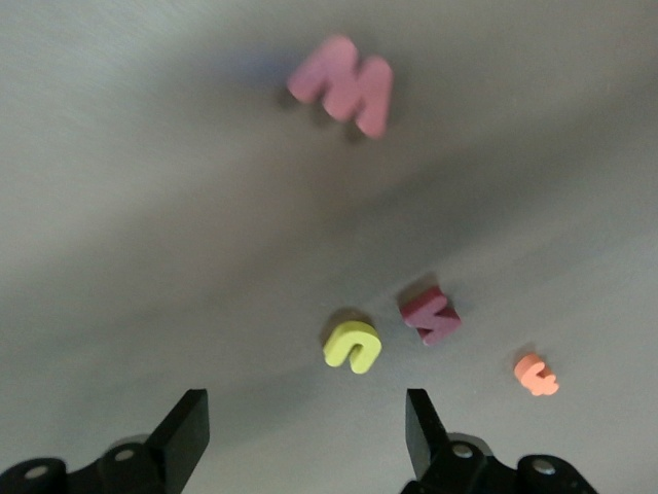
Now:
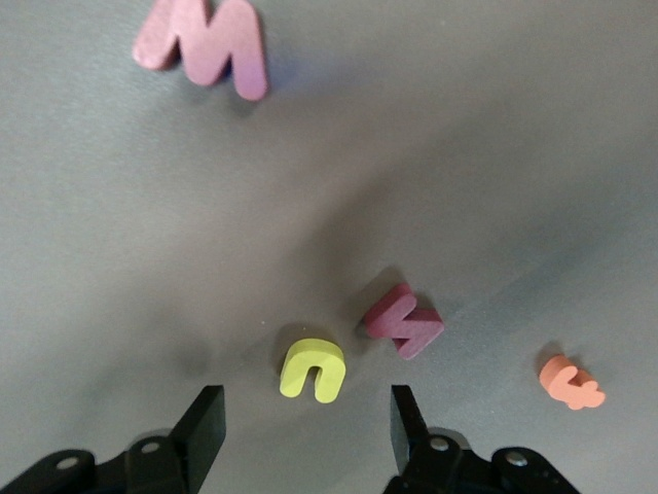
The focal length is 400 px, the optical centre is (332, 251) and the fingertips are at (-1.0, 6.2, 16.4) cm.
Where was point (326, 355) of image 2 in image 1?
[369, 336]
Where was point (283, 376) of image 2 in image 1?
[330, 349]
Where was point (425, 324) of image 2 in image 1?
[447, 320]
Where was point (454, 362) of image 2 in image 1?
[460, 351]
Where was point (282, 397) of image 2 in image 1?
[322, 366]
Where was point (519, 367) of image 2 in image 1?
[502, 360]
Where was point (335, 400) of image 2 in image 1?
[367, 372]
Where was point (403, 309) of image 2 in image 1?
[436, 306]
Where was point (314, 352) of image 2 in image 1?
[360, 332]
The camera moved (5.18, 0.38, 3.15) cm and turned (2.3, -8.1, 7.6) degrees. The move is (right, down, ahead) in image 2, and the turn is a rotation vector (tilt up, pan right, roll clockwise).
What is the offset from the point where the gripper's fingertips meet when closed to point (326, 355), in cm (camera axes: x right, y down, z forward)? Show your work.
Match in image 1: (369, 336)
Lens distortion: small
Corrected for the turn = (369, 336) rotated by (-2.3, 8.1, -7.6) degrees = (440, 346)
Shift in x = 440 − 326 = 114 px
Pixels from centre = 440 − 332 = 108 px
Depth = (focal length × move right − pixels from centre × move ahead) ÷ shift = (400 × 5.18 − 108 × 3.15) ÷ 114 = (2072 − 340.2) ÷ 114 = 1731.8 ÷ 114 = 15.2 cm
Right of the camera = (x − centre x) × depth ÷ focal length = (326 − 332) × 15.2 ÷ 400 = -0.2 cm
Down from the camera = (y − centre y) × depth ÷ focal length = (355 − 251) × 15.2 ÷ 400 = 4.0 cm
Offset = (right, down, depth) − fingertips = (-0.2, 4.0, 15.2) − (-1.0, 6.2, 16.4) = (0.8, -2.2, -1.2) cm
Between the fingers? no
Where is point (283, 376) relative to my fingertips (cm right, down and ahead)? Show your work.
Match in image 1: (330, 349)
Lens distortion: small
Corrected for the turn = (330, 349) rotated by (-2.3, 8.1, -7.6) degrees = (401, 363)
Shift in x = 401 − 283 = 118 px
Pixels from centre = 401 − 332 = 69 px
Depth = (focal length × move right − pixels from centre × move ahead) ÷ shift = (400 × 5.18 − 69 × 3.15) ÷ 118 = (2072 − 217.35) ÷ 118 = 1854.65 ÷ 118 = 15.7 cm
Right of the camera = (x − centre x) × depth ÷ focal length = (283 − 332) × 15.7 ÷ 400 = -1.9 cm
Down from the camera = (y − centre y) × depth ÷ focal length = (376 − 251) × 15.7 ÷ 400 = 4.9 cm
Offset = (right, down, depth) − fingertips = (-1.9, 4.9, 15.7) − (-1.0, 6.2, 16.4) = (-0.9, -1.3, -0.7) cm
Between the fingers? maybe
